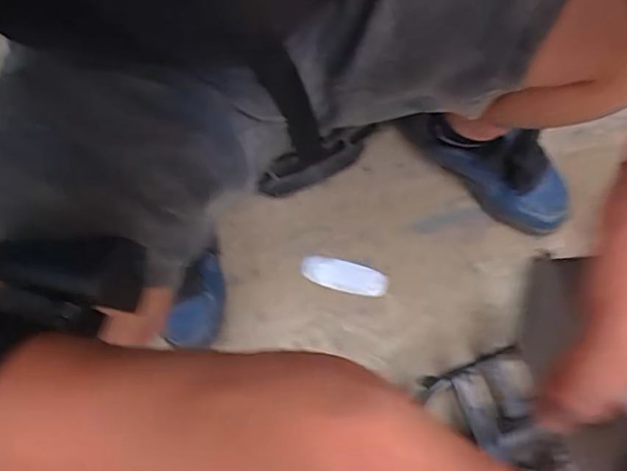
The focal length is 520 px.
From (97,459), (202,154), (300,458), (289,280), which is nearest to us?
(300,458)

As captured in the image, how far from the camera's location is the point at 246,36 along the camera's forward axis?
0.416m

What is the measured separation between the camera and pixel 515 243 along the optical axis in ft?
2.355

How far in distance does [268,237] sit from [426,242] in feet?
0.730

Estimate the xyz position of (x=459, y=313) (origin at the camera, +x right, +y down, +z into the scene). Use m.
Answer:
(0.201, 0.107, 0.714)

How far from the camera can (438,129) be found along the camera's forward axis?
0.663m

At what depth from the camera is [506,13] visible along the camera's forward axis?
326 millimetres

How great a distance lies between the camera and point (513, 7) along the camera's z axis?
12.67 inches

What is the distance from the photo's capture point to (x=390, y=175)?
74.9 cm

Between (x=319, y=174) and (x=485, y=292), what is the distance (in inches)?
11.06

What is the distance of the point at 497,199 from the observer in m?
0.697

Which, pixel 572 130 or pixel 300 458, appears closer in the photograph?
pixel 300 458

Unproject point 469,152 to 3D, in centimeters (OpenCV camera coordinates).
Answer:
(19.4, -10.3, 64.9)

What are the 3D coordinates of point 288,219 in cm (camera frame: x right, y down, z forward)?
(-3.6, -2.2, 73.8)

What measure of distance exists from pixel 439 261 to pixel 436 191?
0.099 m

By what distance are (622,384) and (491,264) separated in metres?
0.558

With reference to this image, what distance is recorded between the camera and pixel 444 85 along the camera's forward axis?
1.351ft

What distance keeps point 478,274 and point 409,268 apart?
0.095m

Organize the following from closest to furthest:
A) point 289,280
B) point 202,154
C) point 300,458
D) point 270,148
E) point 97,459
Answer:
point 300,458, point 97,459, point 202,154, point 270,148, point 289,280

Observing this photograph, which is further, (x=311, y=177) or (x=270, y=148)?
(x=311, y=177)

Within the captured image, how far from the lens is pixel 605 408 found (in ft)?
0.592

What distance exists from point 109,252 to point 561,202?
2.028 feet

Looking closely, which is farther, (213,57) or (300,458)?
(213,57)
